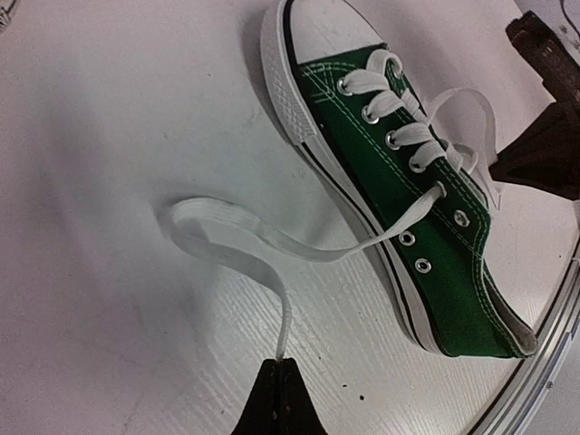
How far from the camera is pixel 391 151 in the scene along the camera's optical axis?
0.467 ft

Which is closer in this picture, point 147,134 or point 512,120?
point 147,134

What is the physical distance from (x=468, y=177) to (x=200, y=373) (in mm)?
164

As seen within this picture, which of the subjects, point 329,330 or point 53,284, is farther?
point 329,330

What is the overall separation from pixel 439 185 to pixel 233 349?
0.132 metres

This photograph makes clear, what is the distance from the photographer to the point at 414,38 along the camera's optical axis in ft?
0.749

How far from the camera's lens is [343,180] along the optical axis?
0.523 ft

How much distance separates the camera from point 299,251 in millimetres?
167

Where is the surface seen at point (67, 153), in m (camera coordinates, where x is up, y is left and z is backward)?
(0.030, 0.111, -0.132)

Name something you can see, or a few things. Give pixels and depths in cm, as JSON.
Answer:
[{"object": "green shoe", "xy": [426, 236], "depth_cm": 14.3}]

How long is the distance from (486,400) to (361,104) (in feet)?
0.951

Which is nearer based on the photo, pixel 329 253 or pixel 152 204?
pixel 152 204

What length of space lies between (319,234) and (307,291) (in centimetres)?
3.3

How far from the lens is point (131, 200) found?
0.141 meters

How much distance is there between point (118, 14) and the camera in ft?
0.482

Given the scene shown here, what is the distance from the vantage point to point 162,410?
0.430 feet

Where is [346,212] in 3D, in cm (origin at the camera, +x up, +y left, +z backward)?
(0.0, -3.8, -17.9)

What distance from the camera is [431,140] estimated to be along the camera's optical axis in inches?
5.23
